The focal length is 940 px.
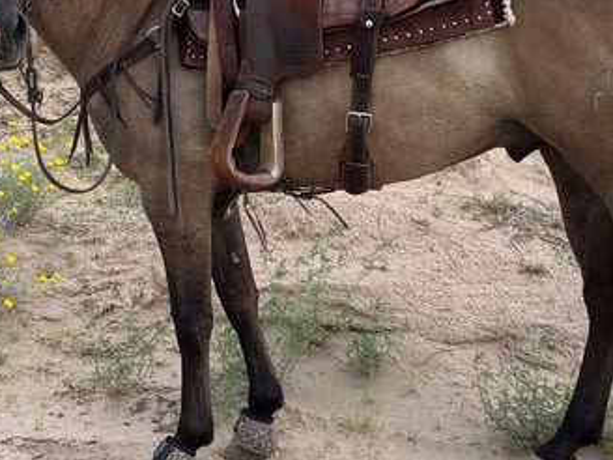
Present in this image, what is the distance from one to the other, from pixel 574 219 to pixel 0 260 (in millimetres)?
3695

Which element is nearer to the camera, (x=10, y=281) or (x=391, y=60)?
(x=391, y=60)

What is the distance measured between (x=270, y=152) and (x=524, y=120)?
940 millimetres

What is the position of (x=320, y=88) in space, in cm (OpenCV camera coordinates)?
(5, -53, 347)

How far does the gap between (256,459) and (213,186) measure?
128 centimetres

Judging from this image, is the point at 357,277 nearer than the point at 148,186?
No

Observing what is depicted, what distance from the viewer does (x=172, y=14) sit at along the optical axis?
3593 millimetres

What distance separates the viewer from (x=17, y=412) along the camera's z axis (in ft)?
15.8

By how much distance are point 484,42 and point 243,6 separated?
90 cm

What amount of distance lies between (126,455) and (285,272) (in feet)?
5.55

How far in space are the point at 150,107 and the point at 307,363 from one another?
1.81 meters

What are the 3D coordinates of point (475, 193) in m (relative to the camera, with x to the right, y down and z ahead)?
(1.17, -0.25, 6.43)

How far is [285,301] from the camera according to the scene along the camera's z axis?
5.20 metres

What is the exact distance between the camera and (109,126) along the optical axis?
3.77m

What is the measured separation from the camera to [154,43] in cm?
367

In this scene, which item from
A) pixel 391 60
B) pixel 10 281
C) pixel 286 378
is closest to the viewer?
pixel 391 60

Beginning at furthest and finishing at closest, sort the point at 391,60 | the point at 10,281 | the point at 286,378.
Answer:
the point at 10,281, the point at 286,378, the point at 391,60

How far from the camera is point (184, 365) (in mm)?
3902

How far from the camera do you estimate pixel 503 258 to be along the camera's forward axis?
553cm

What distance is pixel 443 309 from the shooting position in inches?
203

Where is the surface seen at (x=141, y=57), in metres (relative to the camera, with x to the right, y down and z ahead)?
(-0.65, -0.68, 3.70)

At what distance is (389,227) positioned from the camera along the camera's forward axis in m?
5.95

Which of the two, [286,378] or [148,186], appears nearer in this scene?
[148,186]
